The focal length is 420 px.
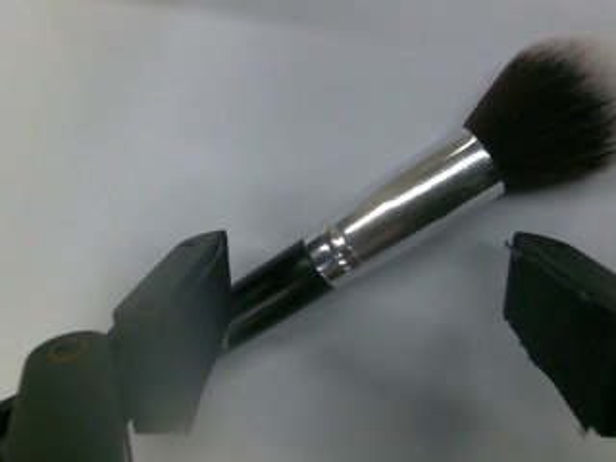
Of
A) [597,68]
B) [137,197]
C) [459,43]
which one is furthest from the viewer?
[137,197]

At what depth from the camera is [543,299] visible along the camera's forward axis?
0.08m

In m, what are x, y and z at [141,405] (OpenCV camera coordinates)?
(-0.027, 0.029, 0.070)

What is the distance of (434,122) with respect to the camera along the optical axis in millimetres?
118

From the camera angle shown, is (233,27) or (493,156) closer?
(493,156)

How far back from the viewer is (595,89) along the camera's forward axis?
86mm

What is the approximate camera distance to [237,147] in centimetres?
13.2

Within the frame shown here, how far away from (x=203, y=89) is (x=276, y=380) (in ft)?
0.31

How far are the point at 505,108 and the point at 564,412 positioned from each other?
8.7cm

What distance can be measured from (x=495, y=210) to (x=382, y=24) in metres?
0.06

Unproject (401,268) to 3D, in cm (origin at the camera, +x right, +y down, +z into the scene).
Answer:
(2.8, 1.1, 12.2)

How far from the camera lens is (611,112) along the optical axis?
0.09m

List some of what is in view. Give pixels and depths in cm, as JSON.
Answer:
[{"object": "brush", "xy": [424, 203], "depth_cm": 10.4}]

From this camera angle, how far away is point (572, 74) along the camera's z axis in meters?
0.09

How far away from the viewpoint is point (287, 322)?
131mm

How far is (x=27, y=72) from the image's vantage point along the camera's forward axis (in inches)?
5.78

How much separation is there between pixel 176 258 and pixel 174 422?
0.101 ft

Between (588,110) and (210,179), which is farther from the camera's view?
(210,179)
